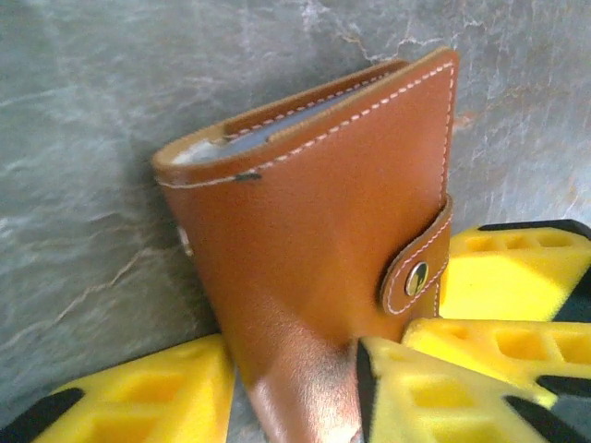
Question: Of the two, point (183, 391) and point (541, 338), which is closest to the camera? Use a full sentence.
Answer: Comparing point (183, 391) with point (541, 338), the nearer to the camera is point (183, 391).

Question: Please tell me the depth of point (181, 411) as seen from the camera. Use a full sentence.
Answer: Point (181, 411) has a depth from the camera of 6.0 centimetres.

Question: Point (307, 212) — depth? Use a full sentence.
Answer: The depth at point (307, 212) is 6.8 centimetres.

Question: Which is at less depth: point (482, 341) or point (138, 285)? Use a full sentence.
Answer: Of point (482, 341) and point (138, 285), nearest the camera position is point (138, 285).

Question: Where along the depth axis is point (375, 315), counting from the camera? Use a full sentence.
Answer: In this image, the depth of point (375, 315) is roughly 9.7 centimetres.

